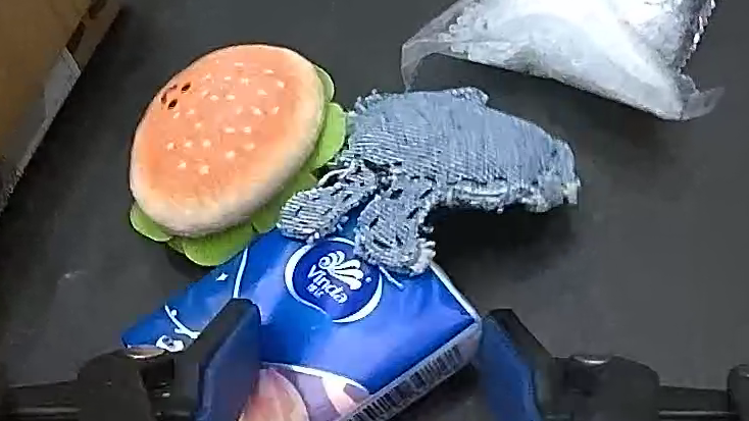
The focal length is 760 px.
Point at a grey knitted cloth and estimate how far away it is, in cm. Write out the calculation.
Position in the image: (413, 153)
Edge pixels: (284, 233), (529, 123)
Apparent span = √((529 - 284)² + (233 - 123)²) = 269 px
True span ≈ 6.0 cm
Depth = focal length · true span / apparent span = 760 · 6.0 / 269 = 17.0 cm
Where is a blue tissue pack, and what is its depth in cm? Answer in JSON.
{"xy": [357, 341], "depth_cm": 13.9}
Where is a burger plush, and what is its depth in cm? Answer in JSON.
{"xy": [244, 125], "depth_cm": 17.8}
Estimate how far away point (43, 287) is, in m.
0.195
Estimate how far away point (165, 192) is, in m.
0.174
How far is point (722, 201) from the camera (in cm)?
17.2
